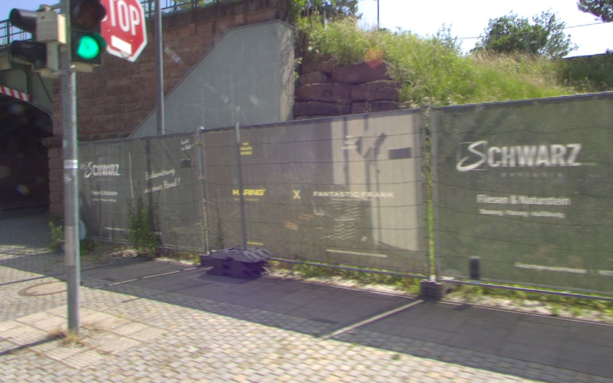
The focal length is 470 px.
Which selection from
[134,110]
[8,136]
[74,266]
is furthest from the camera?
[8,136]

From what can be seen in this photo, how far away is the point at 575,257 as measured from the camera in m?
4.29

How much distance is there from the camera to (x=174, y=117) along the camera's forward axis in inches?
501

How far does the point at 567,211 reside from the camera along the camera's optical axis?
168 inches

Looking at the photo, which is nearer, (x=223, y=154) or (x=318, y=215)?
(x=318, y=215)

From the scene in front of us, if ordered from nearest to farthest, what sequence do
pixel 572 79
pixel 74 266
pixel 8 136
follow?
pixel 74 266
pixel 572 79
pixel 8 136

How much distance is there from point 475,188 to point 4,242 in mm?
9850

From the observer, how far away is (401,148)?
5122mm

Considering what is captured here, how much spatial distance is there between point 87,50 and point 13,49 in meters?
0.71

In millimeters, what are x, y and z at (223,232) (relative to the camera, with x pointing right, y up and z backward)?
(-1216, -577, -6840)

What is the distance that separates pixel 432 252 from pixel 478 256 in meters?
0.73

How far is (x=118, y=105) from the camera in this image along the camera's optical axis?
14.1 meters

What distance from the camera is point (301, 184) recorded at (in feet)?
19.5

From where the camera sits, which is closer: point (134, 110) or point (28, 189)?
point (134, 110)

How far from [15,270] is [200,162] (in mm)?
3375

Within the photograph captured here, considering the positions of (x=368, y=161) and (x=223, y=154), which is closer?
(x=368, y=161)

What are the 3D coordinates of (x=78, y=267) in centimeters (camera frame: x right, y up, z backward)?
(-358, -114, -731)

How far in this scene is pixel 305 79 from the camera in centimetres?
1222

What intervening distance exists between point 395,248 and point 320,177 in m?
1.22

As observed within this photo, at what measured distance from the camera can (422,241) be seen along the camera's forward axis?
5.10 m

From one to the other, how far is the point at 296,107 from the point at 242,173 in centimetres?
559

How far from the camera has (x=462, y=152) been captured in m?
4.75

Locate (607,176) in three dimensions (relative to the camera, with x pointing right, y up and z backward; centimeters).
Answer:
(262, 13, -408)
